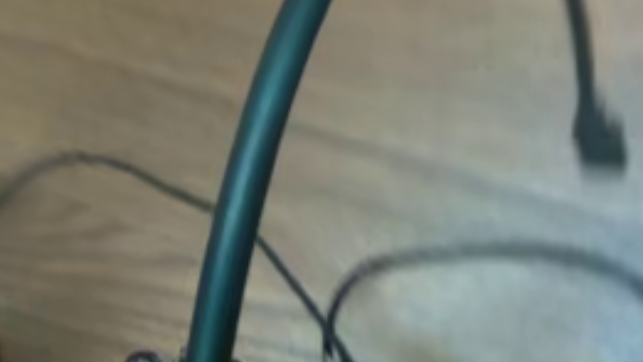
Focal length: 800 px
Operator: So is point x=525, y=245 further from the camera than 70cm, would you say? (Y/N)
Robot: N
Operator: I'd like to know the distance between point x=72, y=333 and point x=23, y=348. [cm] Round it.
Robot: around 3cm
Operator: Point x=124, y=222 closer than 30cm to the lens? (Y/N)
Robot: N
